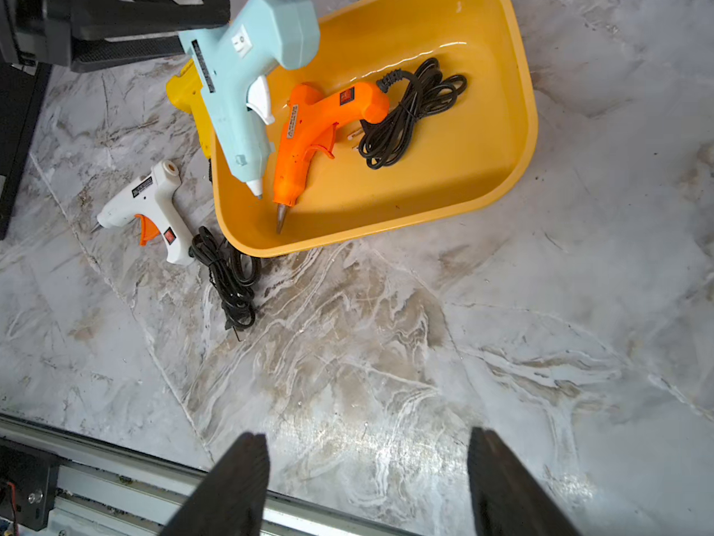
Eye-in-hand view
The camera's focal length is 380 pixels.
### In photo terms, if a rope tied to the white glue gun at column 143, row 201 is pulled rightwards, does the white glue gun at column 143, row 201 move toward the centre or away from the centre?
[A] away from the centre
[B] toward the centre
[B] toward the centre

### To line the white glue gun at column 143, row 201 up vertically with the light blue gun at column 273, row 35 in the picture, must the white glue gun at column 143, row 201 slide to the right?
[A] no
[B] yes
[B] yes

